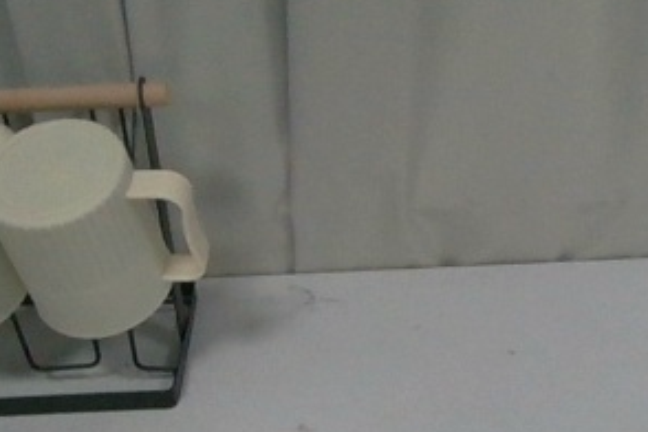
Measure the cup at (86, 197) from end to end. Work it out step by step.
Physical size ~ 11.8 cm
Edge pixels: (45, 121), (150, 314)
Size in pixels = sqrt((150 - 45)**2 + (314 - 121)**2) = 220 px
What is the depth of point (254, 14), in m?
0.521
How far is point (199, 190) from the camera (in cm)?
59.2
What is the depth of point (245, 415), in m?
0.513
